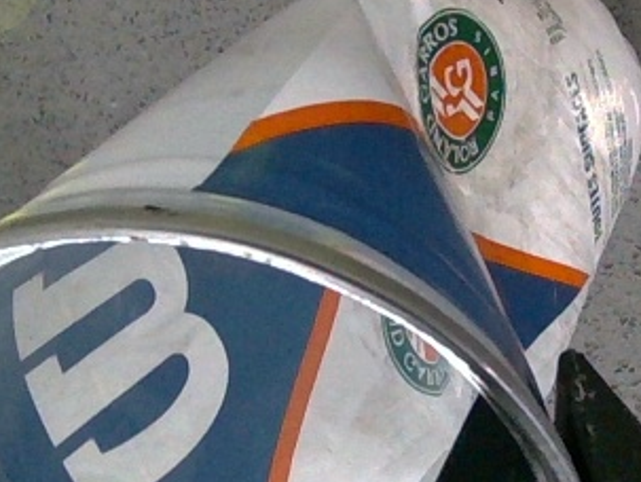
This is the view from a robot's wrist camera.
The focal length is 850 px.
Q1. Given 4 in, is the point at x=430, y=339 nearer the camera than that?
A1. Yep

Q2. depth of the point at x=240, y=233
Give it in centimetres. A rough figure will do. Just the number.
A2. 7

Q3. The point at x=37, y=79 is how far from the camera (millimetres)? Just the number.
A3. 368

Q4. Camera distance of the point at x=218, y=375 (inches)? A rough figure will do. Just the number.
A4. 5

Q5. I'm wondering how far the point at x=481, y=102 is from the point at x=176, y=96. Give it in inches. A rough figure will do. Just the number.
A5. 2

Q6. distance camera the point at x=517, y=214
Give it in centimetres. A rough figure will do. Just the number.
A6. 13

